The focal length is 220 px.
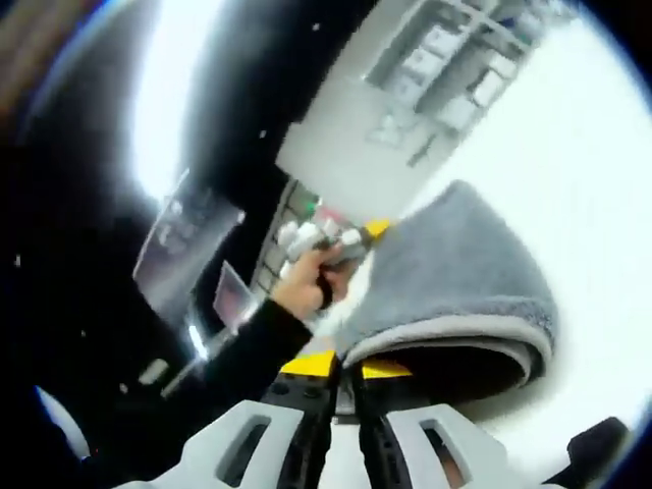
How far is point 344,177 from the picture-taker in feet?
9.60

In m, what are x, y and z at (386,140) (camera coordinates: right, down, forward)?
(0.593, -1.447, 2.434)

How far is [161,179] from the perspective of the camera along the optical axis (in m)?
1.63

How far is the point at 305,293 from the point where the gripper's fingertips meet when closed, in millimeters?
214

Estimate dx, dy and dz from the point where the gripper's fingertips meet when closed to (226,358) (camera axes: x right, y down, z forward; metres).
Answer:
(-0.187, 0.106, 0.146)

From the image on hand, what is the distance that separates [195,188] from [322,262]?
646mm

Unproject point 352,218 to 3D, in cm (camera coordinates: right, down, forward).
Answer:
(19.6, -53.1, 321.4)

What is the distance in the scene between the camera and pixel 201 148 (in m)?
1.97

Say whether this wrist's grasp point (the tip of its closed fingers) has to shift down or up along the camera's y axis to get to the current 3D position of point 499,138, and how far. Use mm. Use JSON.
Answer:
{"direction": "up", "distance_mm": 295}

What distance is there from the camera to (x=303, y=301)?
324mm

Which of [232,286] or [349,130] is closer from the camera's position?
[232,286]

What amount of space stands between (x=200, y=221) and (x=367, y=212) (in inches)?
103.30

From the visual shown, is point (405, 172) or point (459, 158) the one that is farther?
point (405, 172)

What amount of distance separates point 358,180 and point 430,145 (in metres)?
1.11

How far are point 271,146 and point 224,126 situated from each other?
3.235ft

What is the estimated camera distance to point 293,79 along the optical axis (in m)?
2.16

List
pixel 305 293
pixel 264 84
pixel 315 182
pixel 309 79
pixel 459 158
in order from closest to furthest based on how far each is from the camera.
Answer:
pixel 305 293 → pixel 459 158 → pixel 264 84 → pixel 309 79 → pixel 315 182

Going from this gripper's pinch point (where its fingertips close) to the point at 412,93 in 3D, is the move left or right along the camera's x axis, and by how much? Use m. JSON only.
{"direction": "right", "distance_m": 0.724}

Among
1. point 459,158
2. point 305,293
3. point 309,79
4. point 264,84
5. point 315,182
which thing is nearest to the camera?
point 305,293

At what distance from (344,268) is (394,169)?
8.454 feet

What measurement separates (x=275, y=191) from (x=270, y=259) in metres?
2.05

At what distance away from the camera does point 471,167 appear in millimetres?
390

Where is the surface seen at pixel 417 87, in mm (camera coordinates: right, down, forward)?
(780, -1688, 1599)

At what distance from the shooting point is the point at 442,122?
70.69 inches

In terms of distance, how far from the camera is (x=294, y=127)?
2763 millimetres

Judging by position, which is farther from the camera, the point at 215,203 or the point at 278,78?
the point at 278,78

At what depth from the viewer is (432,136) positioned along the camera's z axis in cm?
217.5
